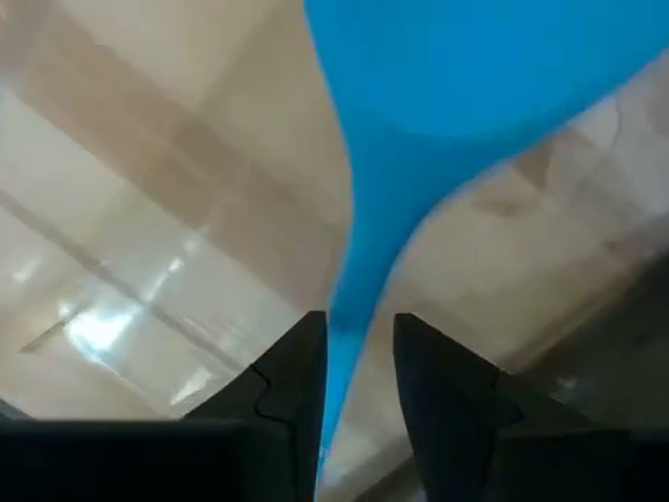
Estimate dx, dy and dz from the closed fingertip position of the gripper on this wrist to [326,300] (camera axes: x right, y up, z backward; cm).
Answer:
(-1.0, 0.0, -6.7)

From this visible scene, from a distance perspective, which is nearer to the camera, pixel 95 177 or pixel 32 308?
pixel 95 177

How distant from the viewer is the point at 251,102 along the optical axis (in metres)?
0.149

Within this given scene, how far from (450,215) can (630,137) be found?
59mm

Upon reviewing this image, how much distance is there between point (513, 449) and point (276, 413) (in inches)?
1.16

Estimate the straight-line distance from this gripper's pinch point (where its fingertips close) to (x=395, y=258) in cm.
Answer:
6.2

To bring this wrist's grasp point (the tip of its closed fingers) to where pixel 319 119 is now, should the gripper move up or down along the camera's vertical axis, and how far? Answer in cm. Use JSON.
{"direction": "up", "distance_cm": 6.2}

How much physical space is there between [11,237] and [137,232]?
5.7 cm

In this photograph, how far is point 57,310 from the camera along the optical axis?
0.192 meters

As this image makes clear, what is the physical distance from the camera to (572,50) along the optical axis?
131mm

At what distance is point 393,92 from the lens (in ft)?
0.453

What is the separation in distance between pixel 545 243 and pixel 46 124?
183 mm

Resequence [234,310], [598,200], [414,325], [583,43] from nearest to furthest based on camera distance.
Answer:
[414,325] < [583,43] < [598,200] < [234,310]

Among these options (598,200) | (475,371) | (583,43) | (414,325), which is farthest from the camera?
(598,200)

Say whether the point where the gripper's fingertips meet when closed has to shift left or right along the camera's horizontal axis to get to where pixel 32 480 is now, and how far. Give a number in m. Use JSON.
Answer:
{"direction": "left", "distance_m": 0.030}

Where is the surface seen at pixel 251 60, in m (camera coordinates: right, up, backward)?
(-0.027, 0.061, -0.144)

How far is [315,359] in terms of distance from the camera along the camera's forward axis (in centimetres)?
8.1

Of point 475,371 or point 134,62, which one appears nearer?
point 475,371

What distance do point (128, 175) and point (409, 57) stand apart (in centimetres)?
10.6

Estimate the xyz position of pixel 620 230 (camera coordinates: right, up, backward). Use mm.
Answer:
(96, 7, -155)

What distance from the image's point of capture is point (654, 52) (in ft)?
0.434

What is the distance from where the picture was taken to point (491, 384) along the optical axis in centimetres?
6.9

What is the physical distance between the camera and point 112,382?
20.5cm

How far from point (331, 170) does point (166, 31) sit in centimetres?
6.9

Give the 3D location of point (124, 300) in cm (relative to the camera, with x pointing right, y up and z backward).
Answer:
(-8.8, -2.1, -18.6)

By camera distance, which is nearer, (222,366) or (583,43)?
(583,43)

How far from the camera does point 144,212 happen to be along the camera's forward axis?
16.9cm
